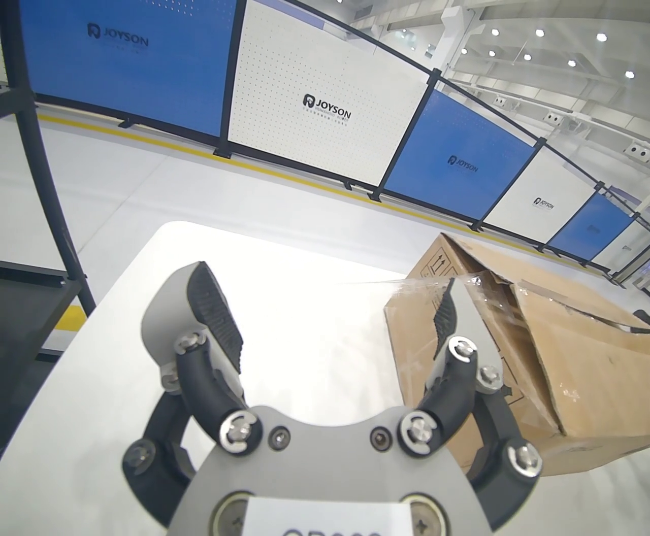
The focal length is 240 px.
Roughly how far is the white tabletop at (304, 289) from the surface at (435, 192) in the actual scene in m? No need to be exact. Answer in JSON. {"result_m": 2.7}
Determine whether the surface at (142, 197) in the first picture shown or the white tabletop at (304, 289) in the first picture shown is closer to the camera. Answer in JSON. {"result": "white tabletop at (304, 289) in the first picture shown"}
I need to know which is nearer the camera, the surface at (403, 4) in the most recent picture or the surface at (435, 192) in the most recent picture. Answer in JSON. {"result": "surface at (435, 192) in the most recent picture"}
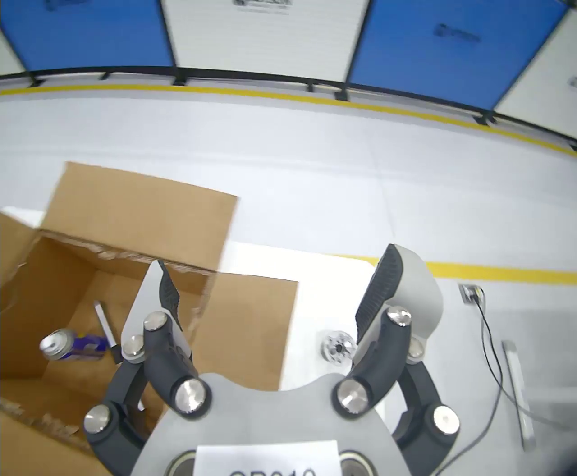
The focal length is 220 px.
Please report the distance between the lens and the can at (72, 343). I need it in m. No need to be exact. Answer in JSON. {"result_m": 0.3}
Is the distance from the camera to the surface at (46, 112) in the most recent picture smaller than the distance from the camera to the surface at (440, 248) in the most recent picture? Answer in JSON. {"result": false}
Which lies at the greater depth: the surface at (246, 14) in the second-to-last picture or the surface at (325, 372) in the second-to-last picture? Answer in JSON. {"result": "surface at (246, 14) in the second-to-last picture"}
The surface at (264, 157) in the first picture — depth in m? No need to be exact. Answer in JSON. {"result_m": 2.1}
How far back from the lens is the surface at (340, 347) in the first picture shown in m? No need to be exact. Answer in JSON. {"result_m": 0.3}
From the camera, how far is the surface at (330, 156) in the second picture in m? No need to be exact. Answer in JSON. {"result_m": 1.6}
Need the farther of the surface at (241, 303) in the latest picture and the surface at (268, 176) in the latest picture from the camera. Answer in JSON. {"result": "surface at (268, 176) in the latest picture"}
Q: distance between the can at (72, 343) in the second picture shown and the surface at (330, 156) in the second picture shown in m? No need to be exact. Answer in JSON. {"result_m": 1.6}
